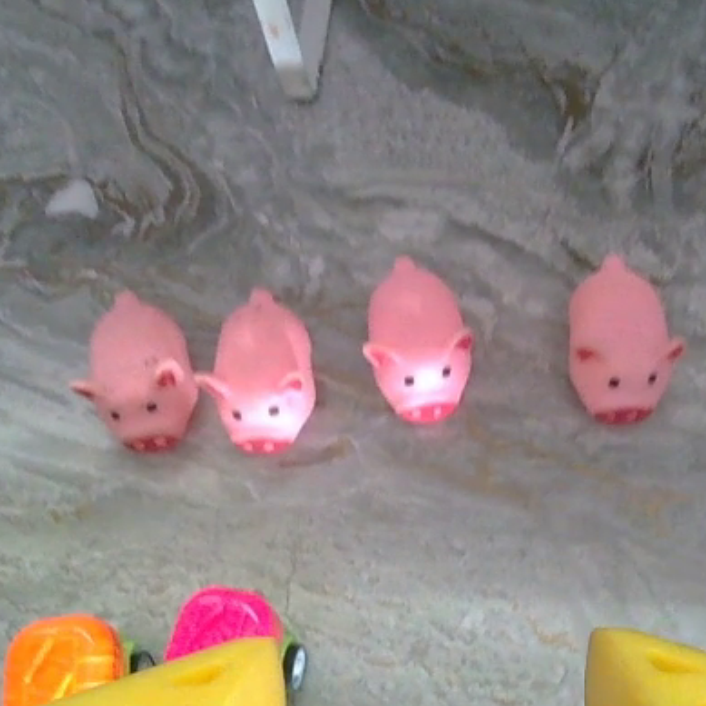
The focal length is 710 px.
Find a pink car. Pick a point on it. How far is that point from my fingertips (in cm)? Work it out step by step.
Where the fingertips would meet: at (435, 668), depth ≈ 9.3 cm
Pink car: at (229, 619), depth ≈ 17.7 cm
Forward = object depth - fingertip depth = 17.7 - 9.3 = 8.4 cm
Right of the fingertips ≈ -5.1 cm
Down from the fingertips ≈ 2.0 cm
Distance = sqrt(forward^2 + right^2 + down^2) = sqrt(8.4^2 + (-5.1)^2 + 2.0^2) = 10.0 cm
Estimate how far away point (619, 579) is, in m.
0.205
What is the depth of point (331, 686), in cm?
19.9
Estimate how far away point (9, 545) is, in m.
0.222
